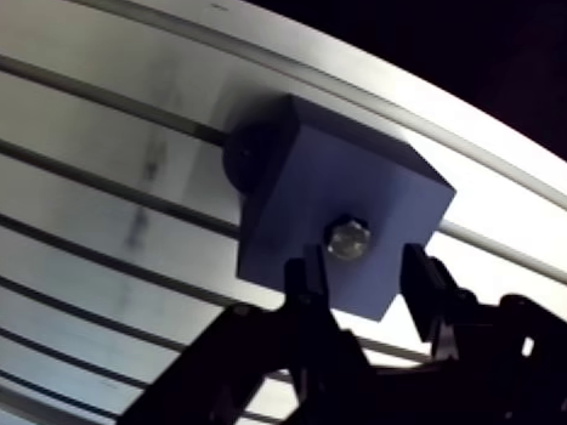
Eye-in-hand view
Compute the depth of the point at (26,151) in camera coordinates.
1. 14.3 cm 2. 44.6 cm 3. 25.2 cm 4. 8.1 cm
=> 3.
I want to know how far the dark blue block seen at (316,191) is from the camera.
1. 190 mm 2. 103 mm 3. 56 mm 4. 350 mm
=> 1.
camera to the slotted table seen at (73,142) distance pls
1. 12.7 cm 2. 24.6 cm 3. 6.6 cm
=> 2.
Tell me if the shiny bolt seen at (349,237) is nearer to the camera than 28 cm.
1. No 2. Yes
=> 2.
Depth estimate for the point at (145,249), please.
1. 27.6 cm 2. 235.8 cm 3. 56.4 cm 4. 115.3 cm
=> 1.
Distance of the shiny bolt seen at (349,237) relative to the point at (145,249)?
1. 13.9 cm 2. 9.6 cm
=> 1.
